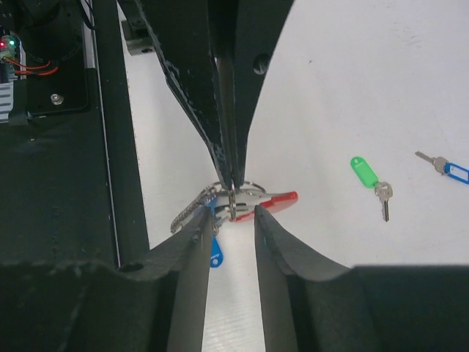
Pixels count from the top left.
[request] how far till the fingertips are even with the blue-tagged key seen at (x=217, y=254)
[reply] Roughly 6.0 centimeters ahead of the tips.
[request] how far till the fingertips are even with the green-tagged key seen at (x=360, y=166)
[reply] Roughly 17.8 centimeters ahead of the tips.
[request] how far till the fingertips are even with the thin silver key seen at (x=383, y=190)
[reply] Roughly 15.1 centimeters ahead of the tips.
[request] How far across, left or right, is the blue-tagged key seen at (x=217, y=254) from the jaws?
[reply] Best guess: 1.9 centimeters left.
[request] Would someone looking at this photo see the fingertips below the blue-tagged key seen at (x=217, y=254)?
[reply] No.
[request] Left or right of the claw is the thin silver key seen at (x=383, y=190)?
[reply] The thin silver key seen at (x=383, y=190)? right.
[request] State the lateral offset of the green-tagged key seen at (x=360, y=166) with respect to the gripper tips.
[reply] About 17.2 centimeters right.
